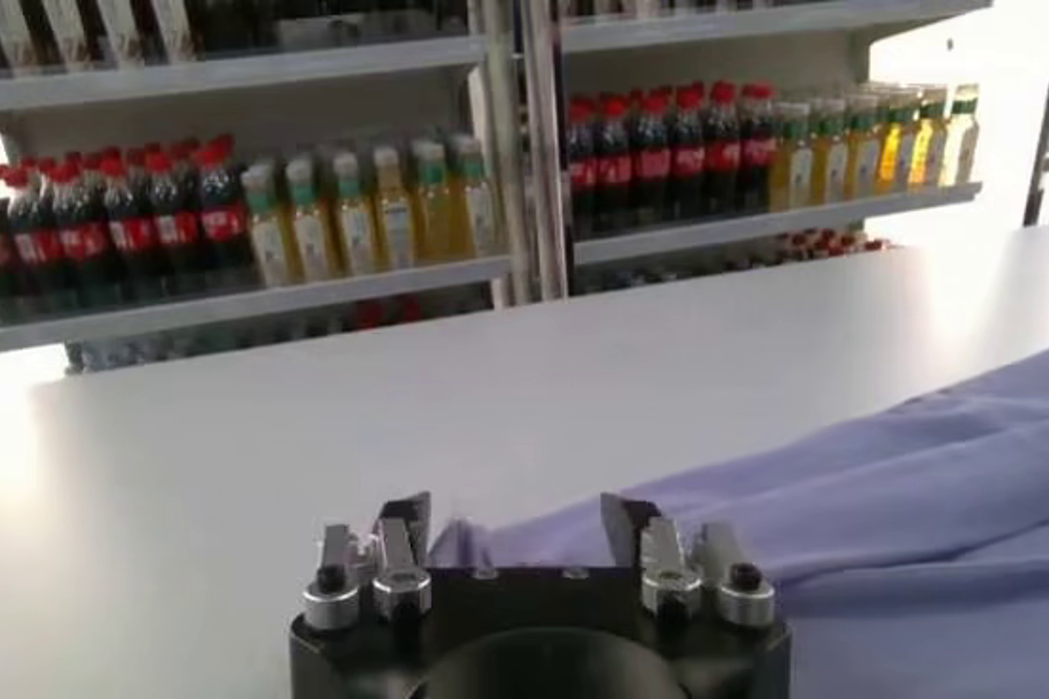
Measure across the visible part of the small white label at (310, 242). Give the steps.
True span ≈ 10.4 cm
Opposite edges: (307, 218), (317, 279)
Span in pixels = √((317 - 307)² + (279 - 218)²) = 62 px
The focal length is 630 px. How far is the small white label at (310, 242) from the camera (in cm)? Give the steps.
Distance = focal length · true span / span in pixels = 630 · 10.4 / 62 = 105.7 cm
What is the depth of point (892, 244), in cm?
153.2
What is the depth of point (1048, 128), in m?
1.139
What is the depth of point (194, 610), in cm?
26.3
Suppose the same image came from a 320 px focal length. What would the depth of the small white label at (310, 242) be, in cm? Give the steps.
Distance = focal length · true span / span in pixels = 320 · 10.4 / 62 = 53.7 cm
